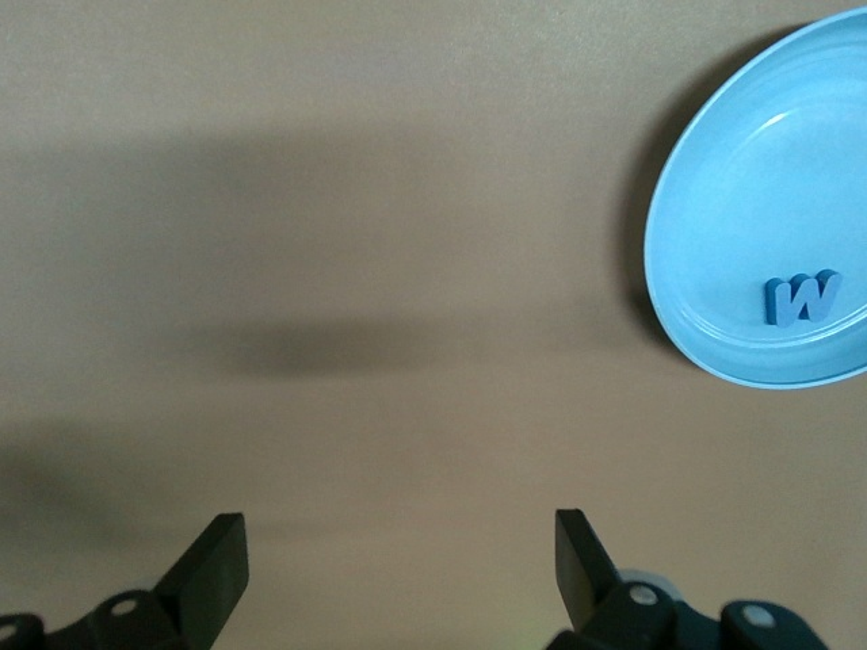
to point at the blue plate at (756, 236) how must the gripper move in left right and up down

right: 0.191 m, then up: 0.095 m

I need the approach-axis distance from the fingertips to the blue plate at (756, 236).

0.137 m

